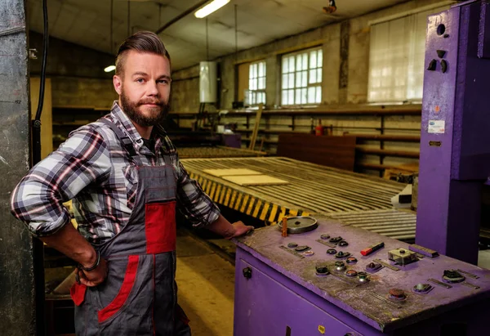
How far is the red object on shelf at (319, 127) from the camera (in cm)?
860.9
